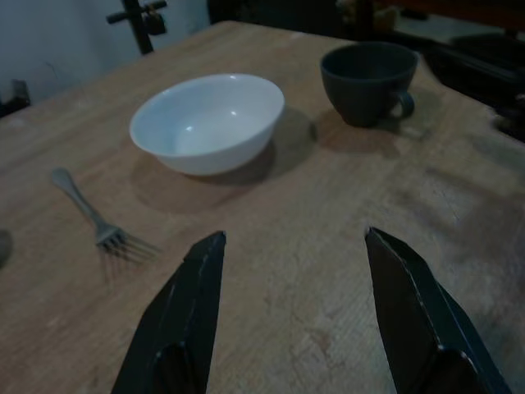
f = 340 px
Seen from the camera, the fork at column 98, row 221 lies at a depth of 0.298m.
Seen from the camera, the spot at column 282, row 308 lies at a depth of 0.218m.
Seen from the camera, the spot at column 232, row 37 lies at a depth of 0.615m.
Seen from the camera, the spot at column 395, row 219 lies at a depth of 0.257m.
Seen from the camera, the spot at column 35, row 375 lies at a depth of 0.208m.
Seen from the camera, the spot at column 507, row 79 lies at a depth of 0.191m.
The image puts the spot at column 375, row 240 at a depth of 0.101m.
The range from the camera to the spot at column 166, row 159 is 0.284m.
